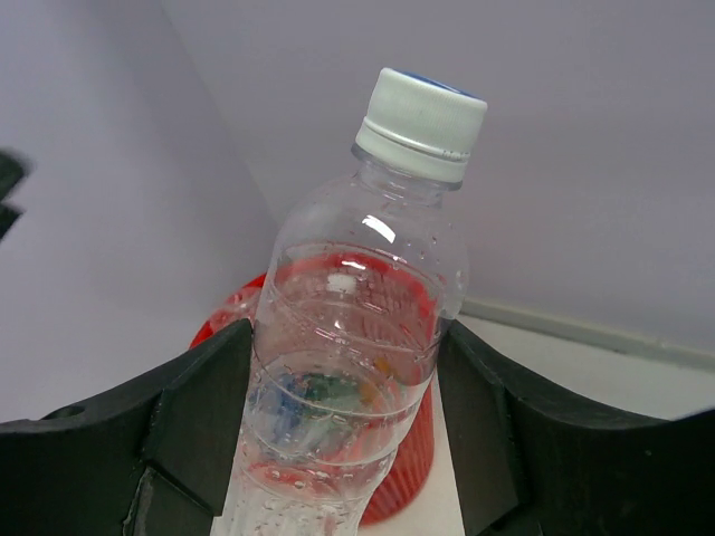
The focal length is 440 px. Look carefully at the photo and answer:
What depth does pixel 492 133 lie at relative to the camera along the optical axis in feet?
1.56

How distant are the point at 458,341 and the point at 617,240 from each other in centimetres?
44.5

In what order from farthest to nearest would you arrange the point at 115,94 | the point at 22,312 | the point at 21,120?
the point at 115,94
the point at 22,312
the point at 21,120

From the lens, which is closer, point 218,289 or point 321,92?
point 321,92

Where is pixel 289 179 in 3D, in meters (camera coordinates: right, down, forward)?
(-0.113, -0.150, 0.718)

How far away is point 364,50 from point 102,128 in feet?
1.15

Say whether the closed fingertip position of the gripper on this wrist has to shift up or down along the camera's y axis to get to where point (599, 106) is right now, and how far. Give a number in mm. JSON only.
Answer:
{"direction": "up", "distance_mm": 170}

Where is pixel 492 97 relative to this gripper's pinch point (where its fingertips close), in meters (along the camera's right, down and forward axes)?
(0.141, -0.197, 0.300)

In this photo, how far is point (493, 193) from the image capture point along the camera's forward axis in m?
0.53

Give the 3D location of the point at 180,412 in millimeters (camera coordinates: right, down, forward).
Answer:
(-36, 29, 89)

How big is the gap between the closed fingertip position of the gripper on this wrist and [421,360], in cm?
2.9

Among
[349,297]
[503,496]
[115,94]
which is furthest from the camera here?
[115,94]

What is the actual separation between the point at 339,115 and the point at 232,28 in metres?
0.18

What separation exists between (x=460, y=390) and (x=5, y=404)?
634mm

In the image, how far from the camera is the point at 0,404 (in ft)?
1.73

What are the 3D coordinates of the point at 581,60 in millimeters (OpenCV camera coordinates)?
(195, -185, 383)

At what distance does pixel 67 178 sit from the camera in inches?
21.35

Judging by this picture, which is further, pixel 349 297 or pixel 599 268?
pixel 599 268

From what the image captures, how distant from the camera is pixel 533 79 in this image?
16.39 inches

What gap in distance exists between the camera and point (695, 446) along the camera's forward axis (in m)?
0.04

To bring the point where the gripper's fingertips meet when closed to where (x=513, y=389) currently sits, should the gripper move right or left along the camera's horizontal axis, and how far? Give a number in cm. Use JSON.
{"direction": "right", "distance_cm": 3.5}

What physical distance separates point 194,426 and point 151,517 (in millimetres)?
22

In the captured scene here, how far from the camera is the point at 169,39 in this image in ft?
2.01

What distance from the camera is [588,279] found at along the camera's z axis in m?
0.54

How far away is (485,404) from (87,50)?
2.114 ft

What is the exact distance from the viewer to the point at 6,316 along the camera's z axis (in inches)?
20.32

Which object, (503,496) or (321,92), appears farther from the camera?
(321,92)
